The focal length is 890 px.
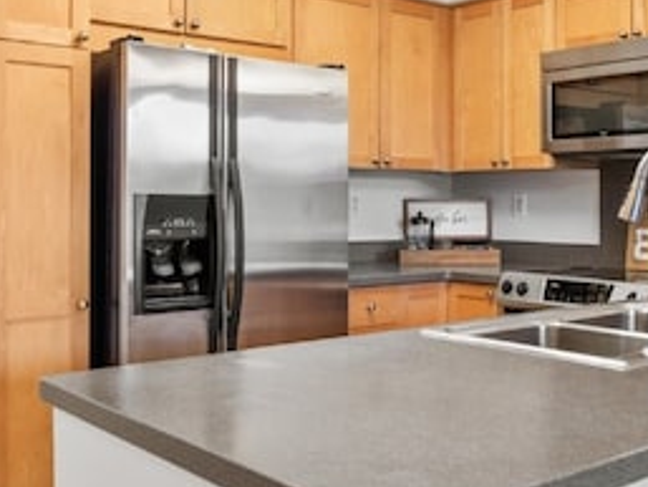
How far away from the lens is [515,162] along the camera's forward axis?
154 inches

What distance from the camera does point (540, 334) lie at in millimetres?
2099

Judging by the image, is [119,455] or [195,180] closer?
[119,455]

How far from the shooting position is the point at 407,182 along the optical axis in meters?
4.47

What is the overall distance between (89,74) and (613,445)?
2.19 metres

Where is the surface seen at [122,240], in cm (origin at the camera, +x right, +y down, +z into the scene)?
(-60, -1, 277)

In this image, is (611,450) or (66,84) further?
(66,84)

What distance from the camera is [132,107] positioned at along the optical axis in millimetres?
2761

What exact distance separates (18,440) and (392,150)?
2.01 meters

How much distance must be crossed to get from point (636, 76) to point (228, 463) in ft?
8.90

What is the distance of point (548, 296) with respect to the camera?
3.40 metres

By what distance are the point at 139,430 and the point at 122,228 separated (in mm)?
1553

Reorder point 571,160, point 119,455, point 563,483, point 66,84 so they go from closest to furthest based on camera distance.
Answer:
point 563,483 → point 119,455 → point 66,84 → point 571,160

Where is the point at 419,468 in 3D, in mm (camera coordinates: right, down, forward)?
(114, 260, 1038)

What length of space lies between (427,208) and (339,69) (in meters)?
1.29

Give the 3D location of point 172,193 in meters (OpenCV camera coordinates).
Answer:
(-0.46, -0.16, 2.85)

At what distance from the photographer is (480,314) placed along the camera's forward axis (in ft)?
12.3

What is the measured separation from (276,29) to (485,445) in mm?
2784

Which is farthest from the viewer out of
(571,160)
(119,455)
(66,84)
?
(571,160)

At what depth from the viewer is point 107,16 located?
320 cm

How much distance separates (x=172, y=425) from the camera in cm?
126

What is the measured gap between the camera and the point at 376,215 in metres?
4.38
